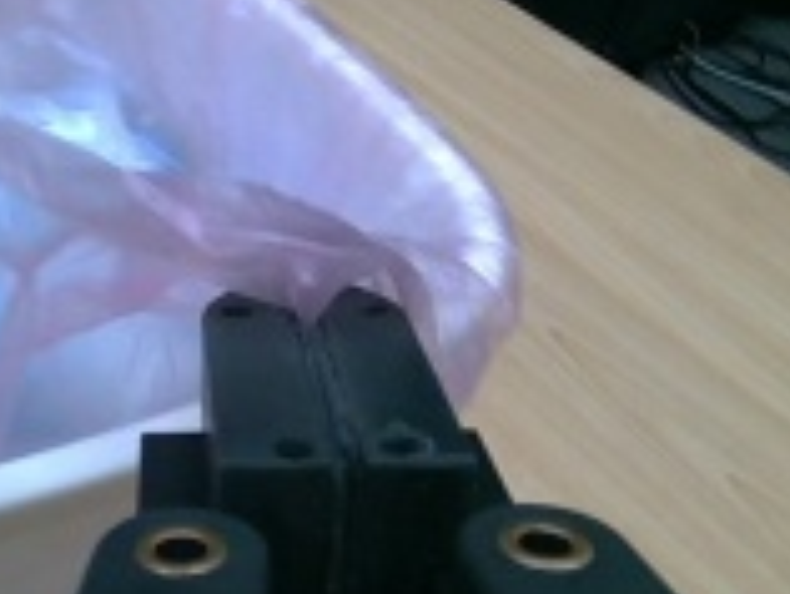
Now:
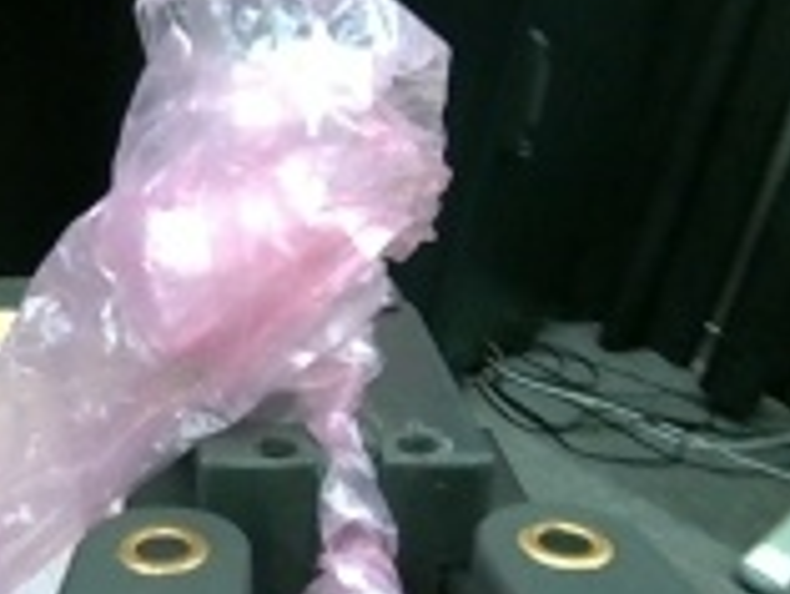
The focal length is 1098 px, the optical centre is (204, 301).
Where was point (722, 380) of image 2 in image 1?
out of view
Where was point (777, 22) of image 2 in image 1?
out of view
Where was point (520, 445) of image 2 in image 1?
[707, 137]
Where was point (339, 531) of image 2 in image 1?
moved
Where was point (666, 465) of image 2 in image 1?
out of view
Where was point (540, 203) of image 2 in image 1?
out of view
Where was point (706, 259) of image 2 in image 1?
out of view
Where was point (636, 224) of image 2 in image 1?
out of view
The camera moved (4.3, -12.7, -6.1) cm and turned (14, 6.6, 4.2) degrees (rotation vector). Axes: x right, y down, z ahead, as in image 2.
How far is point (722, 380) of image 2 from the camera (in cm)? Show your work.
Match in image 1: out of view, so can't triangulate
Depth ~ 215.2 cm
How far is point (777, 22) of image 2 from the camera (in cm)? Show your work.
Match in image 1: out of view, so can't triangulate
Depth ~ 199.0 cm
